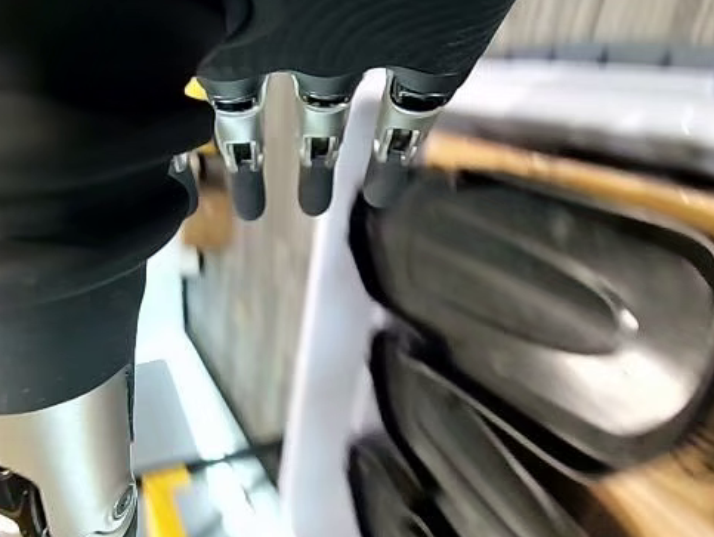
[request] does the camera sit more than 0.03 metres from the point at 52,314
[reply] Yes.
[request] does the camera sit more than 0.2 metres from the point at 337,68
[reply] No.
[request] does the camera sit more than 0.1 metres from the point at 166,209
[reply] No.
